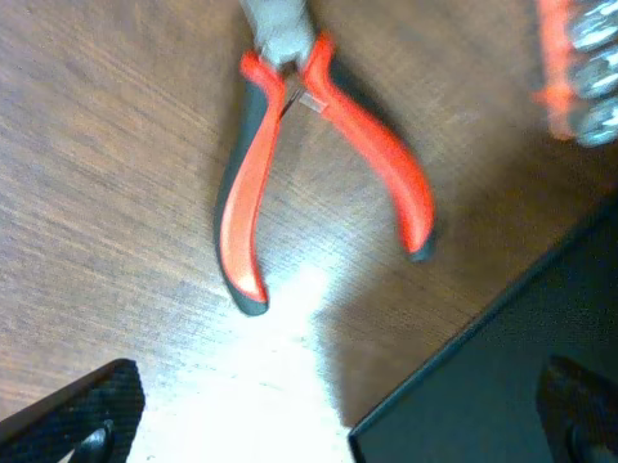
Q1. In terms of depth, which comes first from the camera: the point at (126, 124) or the point at (426, 309)?
A1. the point at (126, 124)

Q2. In terms of depth, which comes first from the camera: the point at (346, 260) or the point at (285, 54)?
A2. the point at (285, 54)

Q3. In terms of depth, which comes first from the camera: the point at (398, 359) or the point at (328, 292)?
A3. the point at (328, 292)

Q4. Work out how far the point at (255, 364) is from the camera's viewpoint.
A4. 17.0 cm

Q5. Estimate, in the real 3D scene, the distance from the point at (285, 54) to the point at (328, 292).
A5. 8.8 cm

Q6. Measure the straight-line distance from the point at (255, 364) to the point at (346, 260).
A6. 5.7 cm

